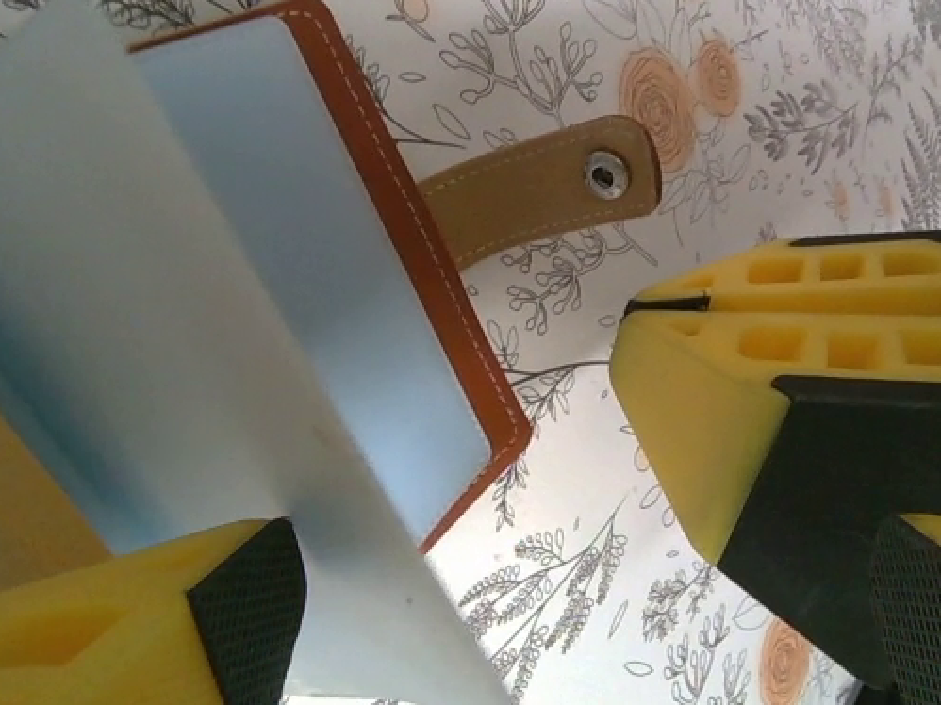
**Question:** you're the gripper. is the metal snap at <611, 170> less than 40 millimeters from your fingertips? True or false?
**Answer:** False.

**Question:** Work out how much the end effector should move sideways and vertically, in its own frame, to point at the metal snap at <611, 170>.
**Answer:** Right: 5 millimeters and up: 30 millimeters.

